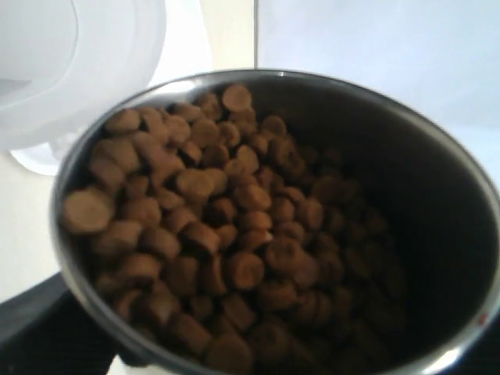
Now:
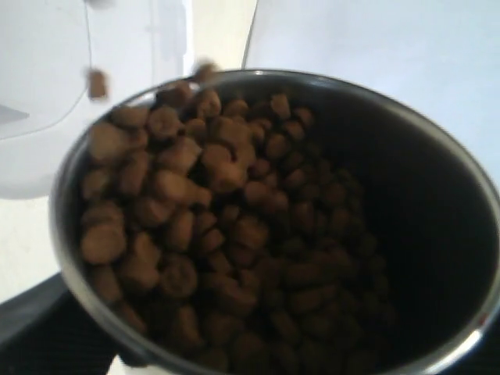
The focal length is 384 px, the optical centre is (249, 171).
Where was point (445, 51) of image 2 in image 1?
out of view
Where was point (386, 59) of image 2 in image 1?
out of view
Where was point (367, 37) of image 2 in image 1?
out of view
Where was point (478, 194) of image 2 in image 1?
on the gripper
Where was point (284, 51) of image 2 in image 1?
out of view
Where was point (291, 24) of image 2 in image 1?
out of view
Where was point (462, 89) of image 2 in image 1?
out of view
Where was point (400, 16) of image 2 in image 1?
out of view
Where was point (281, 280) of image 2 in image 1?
on the gripper
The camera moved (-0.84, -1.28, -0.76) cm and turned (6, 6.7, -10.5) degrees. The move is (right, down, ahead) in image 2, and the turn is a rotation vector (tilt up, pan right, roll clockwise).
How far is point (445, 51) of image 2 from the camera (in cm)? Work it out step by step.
Match in image 1: out of view, so can't triangulate
Depth by eye ≈ 36.0 cm
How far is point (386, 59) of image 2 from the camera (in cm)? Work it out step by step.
Match in image 1: out of view, so can't triangulate
Depth by eye ≈ 38.7 cm
